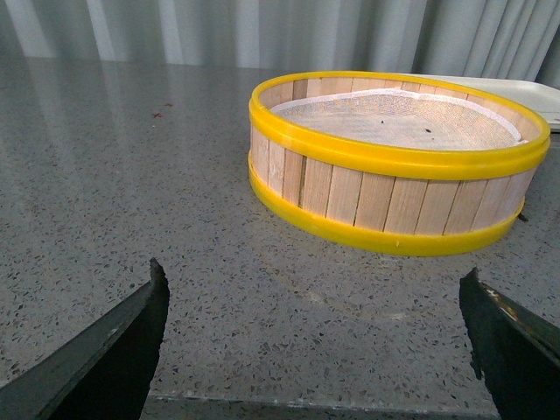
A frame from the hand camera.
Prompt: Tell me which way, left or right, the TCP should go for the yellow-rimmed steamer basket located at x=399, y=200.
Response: right

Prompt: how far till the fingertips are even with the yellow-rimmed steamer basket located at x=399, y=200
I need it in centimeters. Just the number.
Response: 9.8

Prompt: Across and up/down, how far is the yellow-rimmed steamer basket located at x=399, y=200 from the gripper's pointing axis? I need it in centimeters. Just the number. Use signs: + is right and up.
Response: [5.9, -2.2]

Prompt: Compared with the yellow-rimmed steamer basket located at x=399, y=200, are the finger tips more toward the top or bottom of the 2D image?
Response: bottom

